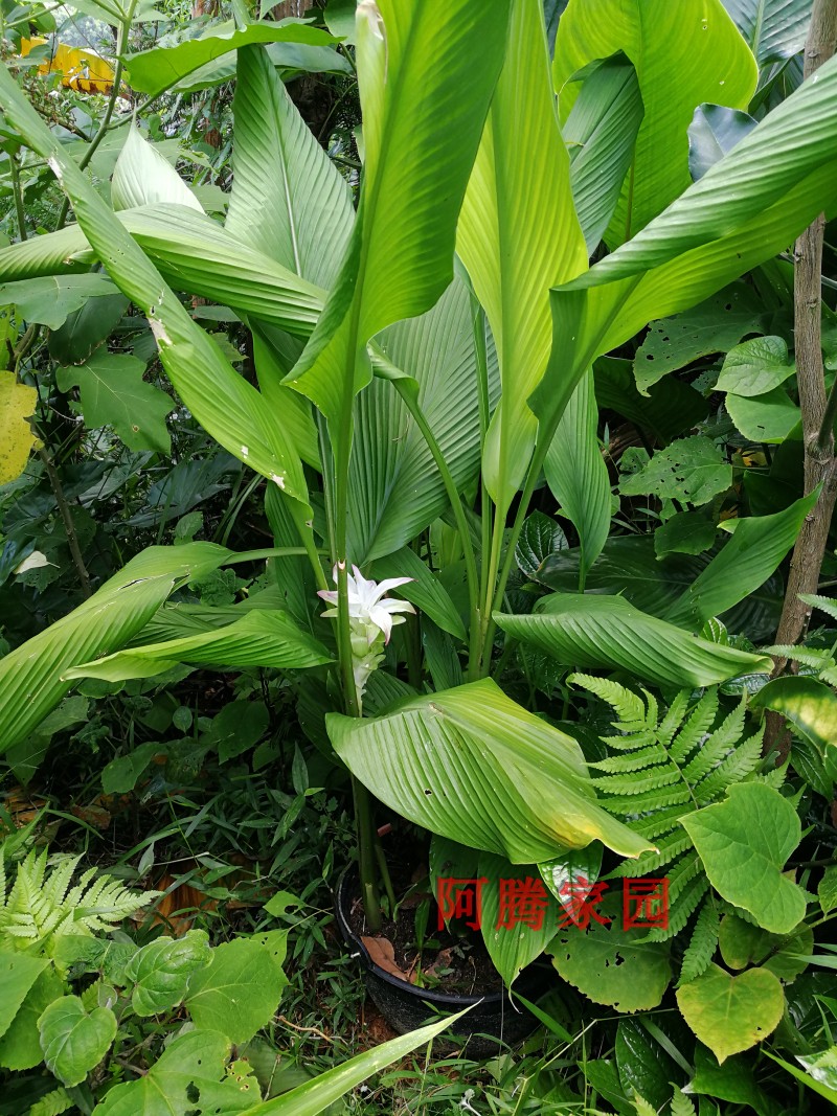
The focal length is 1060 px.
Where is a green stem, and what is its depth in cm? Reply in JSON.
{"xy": [452, 498], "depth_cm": 131.4}
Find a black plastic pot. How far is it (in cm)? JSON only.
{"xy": [431, 1001], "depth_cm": 131.3}
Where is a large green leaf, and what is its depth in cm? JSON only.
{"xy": [480, 773], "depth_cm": 110.0}
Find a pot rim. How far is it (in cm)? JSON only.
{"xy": [389, 977], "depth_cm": 133.1}
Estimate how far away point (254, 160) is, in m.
1.42
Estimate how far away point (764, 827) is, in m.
1.10
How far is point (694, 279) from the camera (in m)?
1.14
